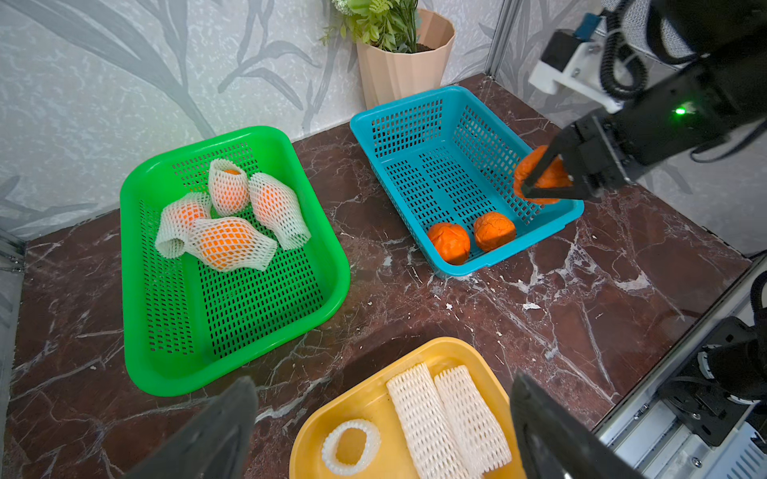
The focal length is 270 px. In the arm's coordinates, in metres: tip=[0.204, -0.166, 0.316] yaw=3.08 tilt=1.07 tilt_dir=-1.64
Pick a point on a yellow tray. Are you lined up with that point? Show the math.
Yellow tray: pixel (366, 401)
Spot straight below the gripper: (377, 424)
Gap right in the image ≈ -0.015 m
Gap up in the image ≈ 0.023 m
Image right, in the arm's axes = (cos(yaw), sin(yaw)) = (cos(3.08), sin(3.08)) = (-0.998, 0.062)
Image up, in the arm's axes = (-sin(yaw), cos(yaw)) = (-0.062, -0.998)
Move = gap right × image right + gap up × image up = -0.015 × (-0.998, 0.062) + 0.023 × (-0.062, -0.998) = (0.014, -0.024) m
New position = tip + move = (0.204, -0.166) + (0.014, -0.024) = (0.218, -0.190) m
Distance to move = √(0.014² + (-0.024)²) = 0.028 m
Lined up (within 0.02 m)? 0.028 ≥ 0.02, so no
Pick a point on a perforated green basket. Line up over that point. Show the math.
Perforated green basket: pixel (203, 318)
Spot straight below the gripper: (377, 424)
Gap right in the image ≈ -0.266 m
Gap up in the image ≈ 0.127 m
Image right, in the arm's axes = (cos(yaw), sin(yaw)) = (cos(3.08), sin(3.08)) = (-0.998, 0.062)
Image up, in the arm's axes = (-sin(yaw), cos(yaw)) = (-0.062, -0.998)
Move = gap right × image right + gap up × image up = -0.266 × (-0.998, 0.062) + 0.127 × (-0.062, -0.998) = (0.258, -0.143) m
New position = tip + move = (0.204, -0.166) + (0.258, -0.143) = (0.462, -0.309) m
Distance to move = √(0.258² + (-0.143)²) = 0.295 m
Lined up to begin with (within 0.02 m)? 0.295 ≥ 0.02, so no
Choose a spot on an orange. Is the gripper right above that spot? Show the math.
Orange: pixel (493, 226)
Spot straight below the gripper: (377, 424)
Gap right in the image ≈ 0.185 m
Gap up in the image ≈ 0.250 m
Image right, in the arm's axes = (cos(yaw), sin(yaw)) = (cos(3.08), sin(3.08)) = (-0.998, 0.062)
Image up, in the arm's axes = (-sin(yaw), cos(yaw)) = (-0.062, -0.998)
Move = gap right × image right + gap up × image up = 0.185 × (-0.998, 0.062) + 0.250 × (-0.062, -0.998) = (-0.200, -0.238) m
New position = tip + move = (0.204, -0.166) + (-0.200, -0.238) = (0.004, -0.404) m
Distance to move = √((-0.200)² + (-0.238)²) = 0.311 m
Lined up (within 0.02 m)? 0.311 ≥ 0.02, so no
